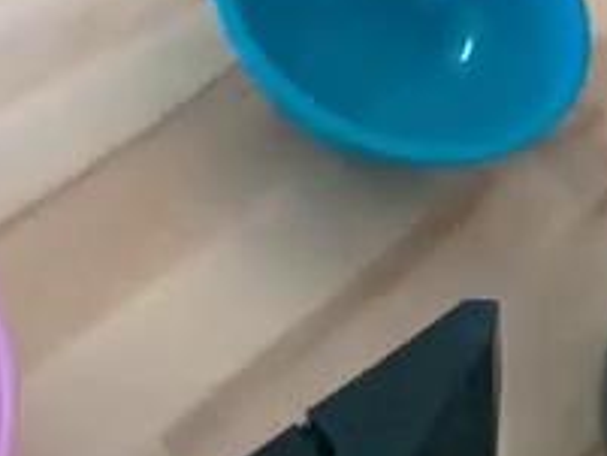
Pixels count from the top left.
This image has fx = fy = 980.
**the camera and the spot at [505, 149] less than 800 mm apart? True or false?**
True.

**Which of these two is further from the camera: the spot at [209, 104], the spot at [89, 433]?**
Farther: the spot at [209, 104]

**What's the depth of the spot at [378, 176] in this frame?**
Somewhere near 420 mm.

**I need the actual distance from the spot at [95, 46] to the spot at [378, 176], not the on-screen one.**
About 123 mm, straight-line.

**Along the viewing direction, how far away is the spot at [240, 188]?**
It's 405 mm away.

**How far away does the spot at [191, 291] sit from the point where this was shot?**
About 383 mm from the camera.

